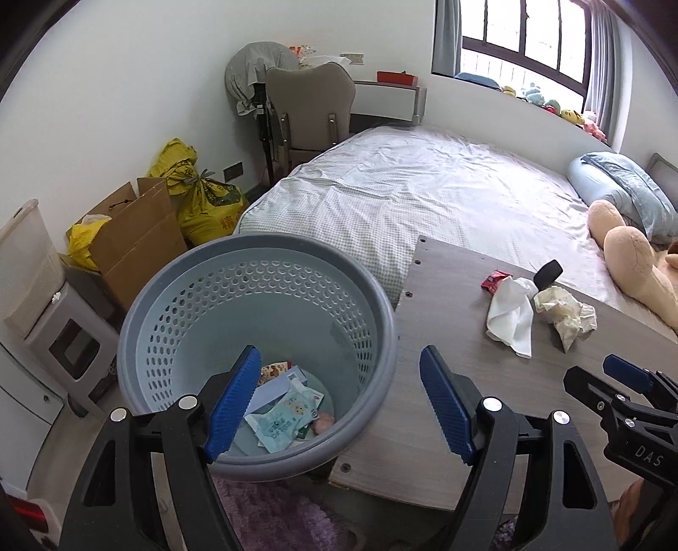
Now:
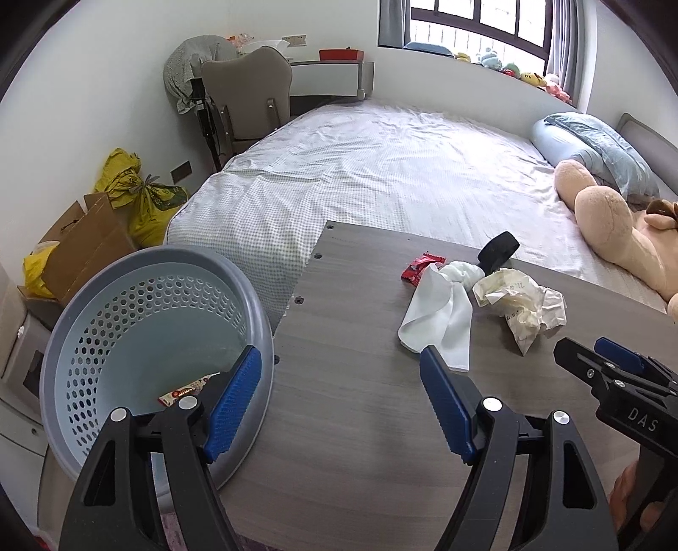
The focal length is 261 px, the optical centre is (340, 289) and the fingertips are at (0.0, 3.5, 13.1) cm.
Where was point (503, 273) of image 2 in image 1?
[553, 289]
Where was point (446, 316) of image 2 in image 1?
[516, 316]
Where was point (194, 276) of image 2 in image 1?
[302, 264]
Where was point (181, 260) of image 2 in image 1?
[291, 247]
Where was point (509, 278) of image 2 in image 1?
[557, 293]
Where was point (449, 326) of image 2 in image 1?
[518, 324]
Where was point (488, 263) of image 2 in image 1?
[539, 284]
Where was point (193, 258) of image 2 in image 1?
[307, 247]
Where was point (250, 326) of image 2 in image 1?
[376, 310]
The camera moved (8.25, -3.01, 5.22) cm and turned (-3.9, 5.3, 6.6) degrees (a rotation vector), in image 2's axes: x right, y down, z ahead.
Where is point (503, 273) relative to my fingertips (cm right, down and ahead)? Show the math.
In image 1: (553, 289)
Lens distortion: too large to triangulate
Estimated depth ~ 20.2 cm
Right of the camera ~ 14.7 cm
Down from the camera ~ -1.4 cm
From the fingertips = (right, down, depth) - fingertips = (14.7, -1.4, 20.2) - (0.0, 3.5, 13.1) = (14.7, -4.9, 7.1) cm
Would the fingertips close on that exact spot? no
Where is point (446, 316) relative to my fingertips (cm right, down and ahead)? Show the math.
In image 1: (516, 316)
Lens distortion: too large to triangulate
Estimated depth ~ 19.7 cm
Right of the camera ~ 8.5 cm
Down from the camera ~ 2.2 cm
From the fingertips = (right, down, depth) - fingertips = (8.5, 2.2, 19.7) - (0.0, 3.5, 13.1) = (8.5, -1.3, 6.6) cm
Would the fingertips close on that exact spot? no
